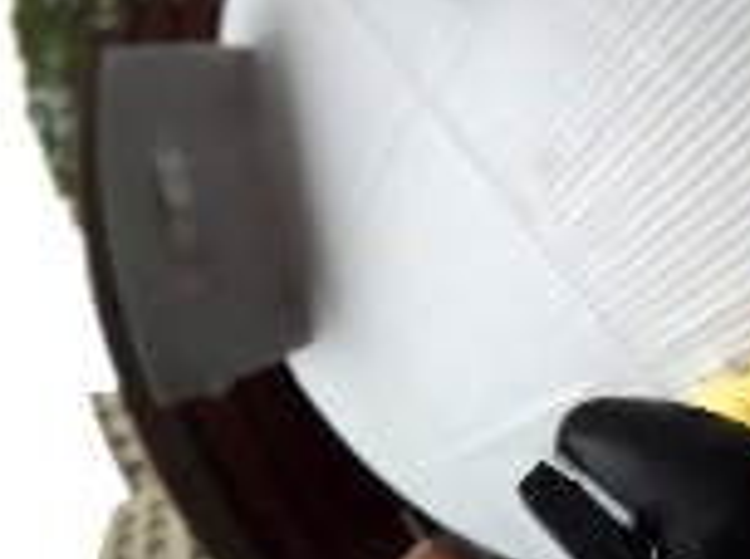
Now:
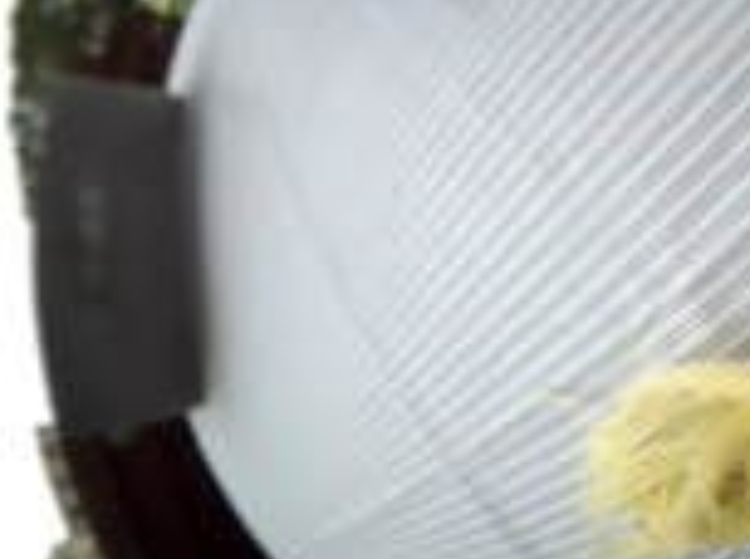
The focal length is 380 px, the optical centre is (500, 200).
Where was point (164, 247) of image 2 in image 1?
[257, 203]
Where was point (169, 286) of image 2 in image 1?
[269, 240]
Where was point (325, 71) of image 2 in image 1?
[464, 9]
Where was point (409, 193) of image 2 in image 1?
[596, 130]
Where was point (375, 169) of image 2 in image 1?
[550, 108]
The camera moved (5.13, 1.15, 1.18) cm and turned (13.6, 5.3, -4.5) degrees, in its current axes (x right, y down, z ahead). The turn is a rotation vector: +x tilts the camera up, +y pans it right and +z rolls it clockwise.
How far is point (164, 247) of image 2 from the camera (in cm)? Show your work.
Match in image 1: (257, 203)
Lens distortion: too large to triangulate
Estimated depth ≈ 26.5 cm
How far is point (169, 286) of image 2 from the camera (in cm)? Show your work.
Match in image 1: (269, 240)
Lens distortion: too large to triangulate
Estimated depth ≈ 26.0 cm
